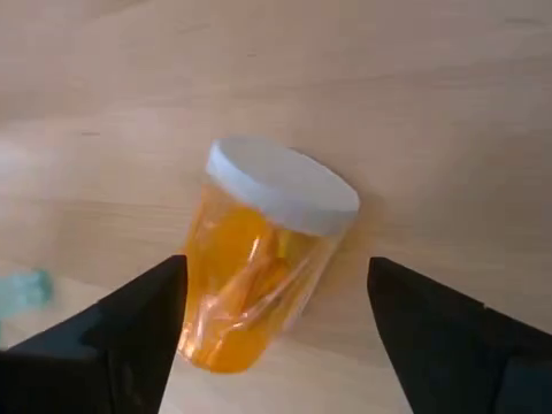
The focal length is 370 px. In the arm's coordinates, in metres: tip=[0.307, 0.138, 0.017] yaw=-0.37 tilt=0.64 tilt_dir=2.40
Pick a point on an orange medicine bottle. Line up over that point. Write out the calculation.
Orange medicine bottle: at (265, 270)
Going straight down, the gripper lands at: (287, 268)
Gap right in the picture ≈ -0.005 m
Gap up in the picture ≈ -0.001 m
Picture right, in the arm's axes = (cos(yaw), sin(yaw)) = (cos(-0.37), sin(-0.37)) = (0.932, -0.362)
Picture up, in the arm's axes = (-sin(yaw), cos(yaw)) = (0.362, 0.932)
Move = gap right × picture right + gap up × picture up = -0.005 × (0.932, -0.362) + (-0.001) × (0.362, 0.932) = (-0.005, 0.001) m
Goal = tip + move = (0.307, 0.138) + (-0.005, 0.001) = (0.302, 0.139) m
Length of the move = √((-0.005)² + 0.001²) = 0.005 m
Already lined up (within 0.02 m)? 0.005 < 0.02, so yes
